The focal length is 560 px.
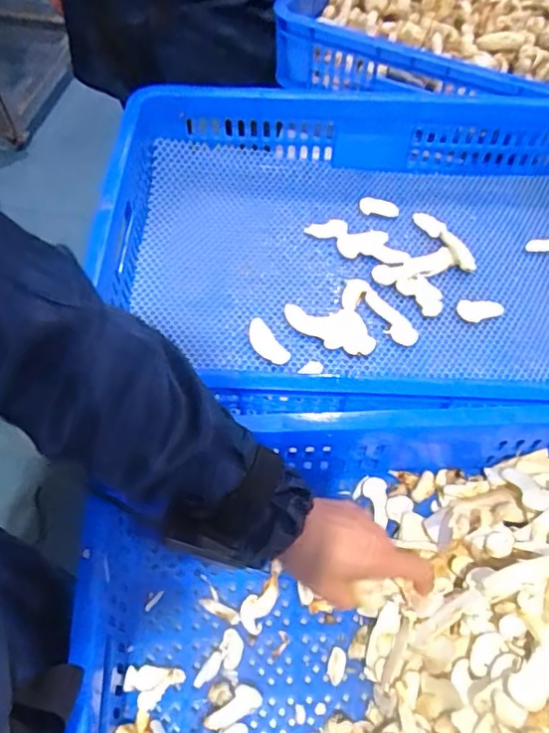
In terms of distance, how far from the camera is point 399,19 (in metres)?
0.839

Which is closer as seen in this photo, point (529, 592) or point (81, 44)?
point (529, 592)

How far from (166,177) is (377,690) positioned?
617 mm

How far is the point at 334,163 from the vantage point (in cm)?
76.4

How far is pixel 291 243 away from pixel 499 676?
0.510 metres

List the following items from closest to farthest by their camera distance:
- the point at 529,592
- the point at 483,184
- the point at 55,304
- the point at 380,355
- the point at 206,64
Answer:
1. the point at 55,304
2. the point at 529,592
3. the point at 380,355
4. the point at 483,184
5. the point at 206,64

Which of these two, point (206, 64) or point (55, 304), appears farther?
point (206, 64)

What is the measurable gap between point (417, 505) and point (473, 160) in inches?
18.59

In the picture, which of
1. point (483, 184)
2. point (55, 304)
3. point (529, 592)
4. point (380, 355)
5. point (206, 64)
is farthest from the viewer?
point (206, 64)

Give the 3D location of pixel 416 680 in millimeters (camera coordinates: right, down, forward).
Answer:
(107, 238, 401)

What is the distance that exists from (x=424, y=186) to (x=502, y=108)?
11.7 cm

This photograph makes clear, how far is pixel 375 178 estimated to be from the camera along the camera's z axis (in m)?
0.740

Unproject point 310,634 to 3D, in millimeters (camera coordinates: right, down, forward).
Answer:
(31, 230, 461)

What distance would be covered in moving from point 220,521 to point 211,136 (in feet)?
1.702

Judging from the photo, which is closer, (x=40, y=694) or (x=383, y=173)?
(x=40, y=694)

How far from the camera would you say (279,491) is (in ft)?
1.263

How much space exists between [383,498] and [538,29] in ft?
2.381

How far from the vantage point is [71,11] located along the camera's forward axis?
981mm

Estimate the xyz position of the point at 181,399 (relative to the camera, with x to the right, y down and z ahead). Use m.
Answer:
(-0.061, 0.024, 0.371)

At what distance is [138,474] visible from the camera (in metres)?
0.353

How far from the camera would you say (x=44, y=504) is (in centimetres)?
56.2

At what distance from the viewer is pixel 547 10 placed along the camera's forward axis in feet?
2.779

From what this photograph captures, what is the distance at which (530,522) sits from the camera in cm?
47.0
